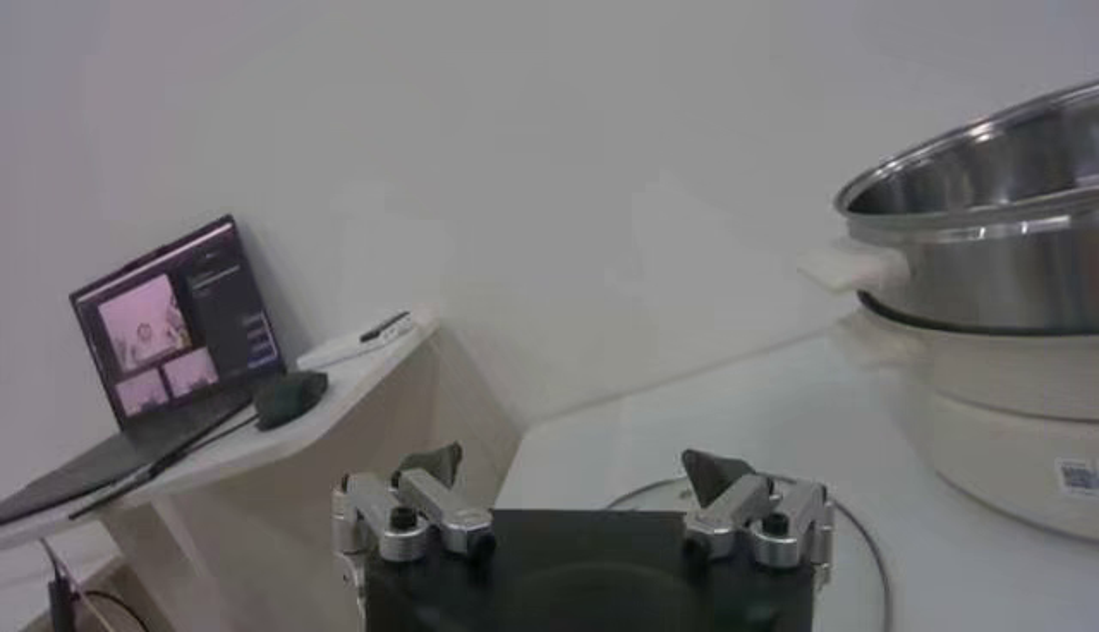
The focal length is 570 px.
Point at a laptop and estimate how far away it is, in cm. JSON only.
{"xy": [174, 322], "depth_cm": 88.7}
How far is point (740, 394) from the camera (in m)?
0.662
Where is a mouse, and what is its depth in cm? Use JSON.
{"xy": [287, 397], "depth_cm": 57.6}
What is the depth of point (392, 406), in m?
0.882
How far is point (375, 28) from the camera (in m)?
0.730
